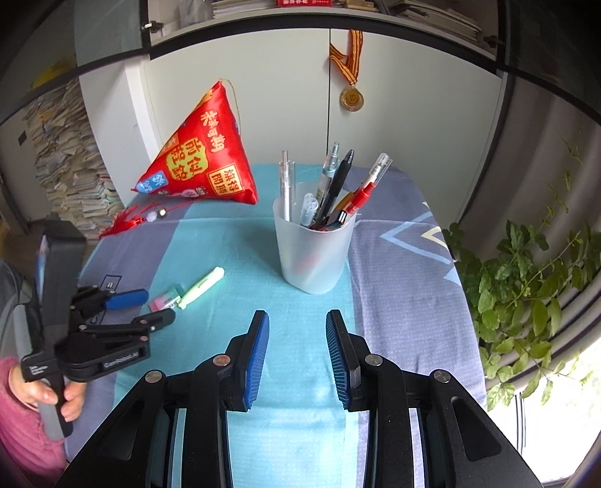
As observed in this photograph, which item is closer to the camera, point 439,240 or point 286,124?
point 439,240

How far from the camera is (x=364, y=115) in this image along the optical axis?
514 millimetres

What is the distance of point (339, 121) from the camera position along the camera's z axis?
0.537m

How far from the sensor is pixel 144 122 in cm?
49.4

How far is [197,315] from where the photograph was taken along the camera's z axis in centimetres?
23.2

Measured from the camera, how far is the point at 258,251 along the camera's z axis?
0.291 metres

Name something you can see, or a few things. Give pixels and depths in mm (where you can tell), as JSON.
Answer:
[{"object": "medal", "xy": [351, 98], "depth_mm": 472}, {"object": "eraser", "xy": [166, 297], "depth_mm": 234}, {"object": "highlighter", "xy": [202, 282], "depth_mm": 247}, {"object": "leafy plant", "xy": [533, 278]}]

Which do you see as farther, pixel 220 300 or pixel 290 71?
pixel 290 71

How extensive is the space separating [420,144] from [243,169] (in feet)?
1.737

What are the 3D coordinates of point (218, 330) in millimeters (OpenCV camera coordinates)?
(-83, 77, 221)

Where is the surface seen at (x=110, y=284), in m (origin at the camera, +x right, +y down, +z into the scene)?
(-0.273, 0.041, 0.254)

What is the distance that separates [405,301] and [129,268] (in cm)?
37.1

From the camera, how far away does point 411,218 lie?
32.6cm

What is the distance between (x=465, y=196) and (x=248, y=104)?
2.538 ft

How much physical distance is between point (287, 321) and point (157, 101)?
714 mm

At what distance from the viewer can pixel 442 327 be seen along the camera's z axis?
21.3 centimetres

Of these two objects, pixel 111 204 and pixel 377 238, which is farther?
pixel 111 204

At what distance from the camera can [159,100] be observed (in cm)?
47.6
